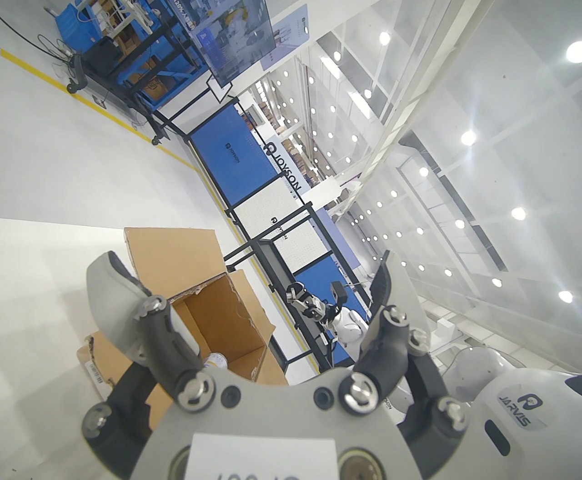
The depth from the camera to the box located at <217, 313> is 59 cm.
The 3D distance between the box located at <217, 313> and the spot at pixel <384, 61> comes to 523 cm.
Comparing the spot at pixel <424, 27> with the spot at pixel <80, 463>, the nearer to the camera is the spot at pixel <80, 463>.
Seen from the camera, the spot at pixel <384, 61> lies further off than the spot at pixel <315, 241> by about 60 cm.
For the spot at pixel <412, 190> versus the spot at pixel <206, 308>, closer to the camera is the spot at pixel <206, 308>.
